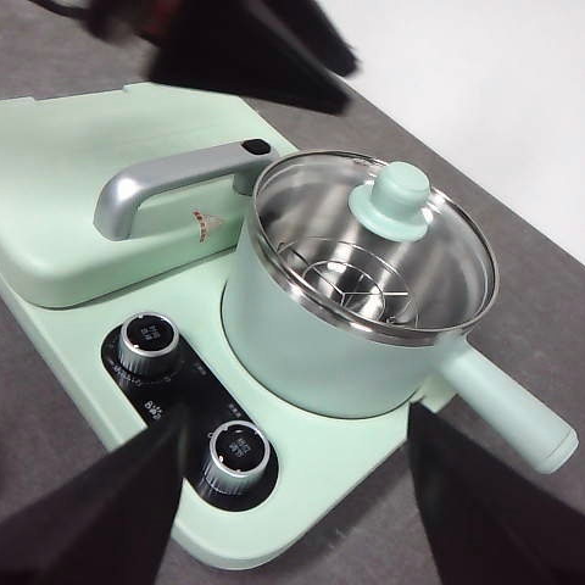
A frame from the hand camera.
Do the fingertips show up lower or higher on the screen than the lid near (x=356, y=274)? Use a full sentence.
The fingertips are lower in the camera image.

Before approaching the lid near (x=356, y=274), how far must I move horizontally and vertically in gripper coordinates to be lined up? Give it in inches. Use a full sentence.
To line the gripper up with the lid near (x=356, y=274) in its own frame, it should move 1.6 in right and 2.2 in down.

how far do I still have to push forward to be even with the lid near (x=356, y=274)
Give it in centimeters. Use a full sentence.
Counting only the direction the gripper points, the lid near (x=356, y=274) is ahead of the jaw tips by 25.9 cm.

